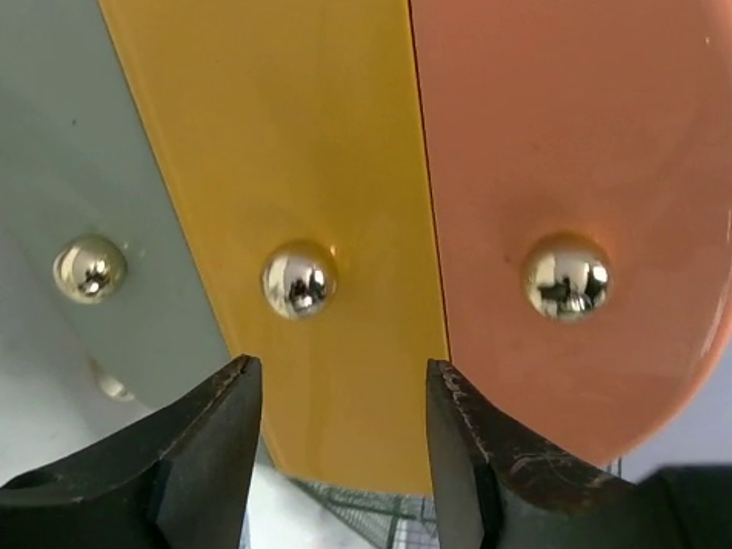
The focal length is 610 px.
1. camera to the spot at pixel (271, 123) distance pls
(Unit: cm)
16 centimetres
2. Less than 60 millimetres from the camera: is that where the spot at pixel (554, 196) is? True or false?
false
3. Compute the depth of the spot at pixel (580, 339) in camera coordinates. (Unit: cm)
17 centimetres
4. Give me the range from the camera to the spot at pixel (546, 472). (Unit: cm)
8 centimetres
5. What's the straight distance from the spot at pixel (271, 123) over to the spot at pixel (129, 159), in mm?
49 millimetres
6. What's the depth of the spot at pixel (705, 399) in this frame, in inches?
29 inches
